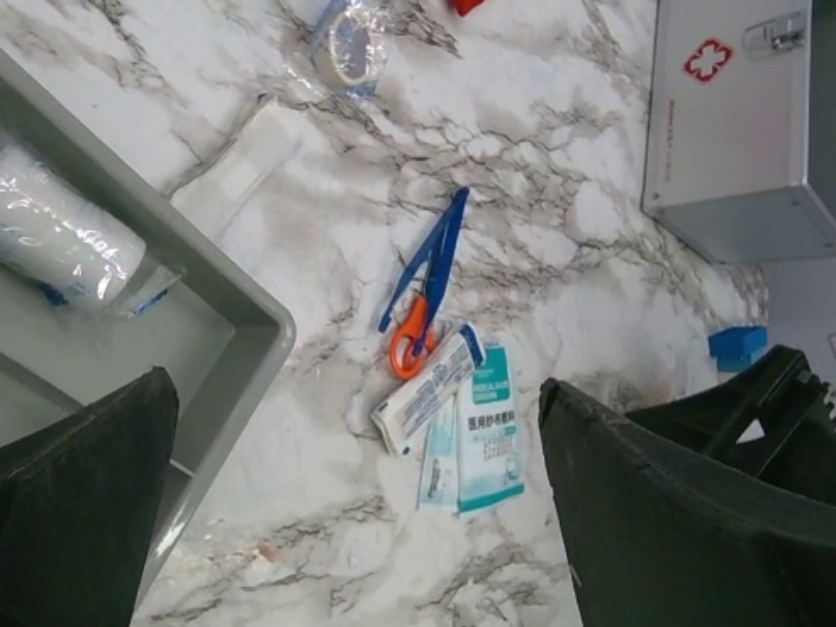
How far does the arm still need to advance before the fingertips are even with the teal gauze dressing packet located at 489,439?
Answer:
11.1 centimeters
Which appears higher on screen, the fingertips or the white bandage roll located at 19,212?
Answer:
The white bandage roll located at 19,212
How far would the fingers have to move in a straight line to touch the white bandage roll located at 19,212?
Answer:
12.6 centimeters
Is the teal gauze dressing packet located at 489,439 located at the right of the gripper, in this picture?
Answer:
Yes
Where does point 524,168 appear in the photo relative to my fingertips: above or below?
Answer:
Above
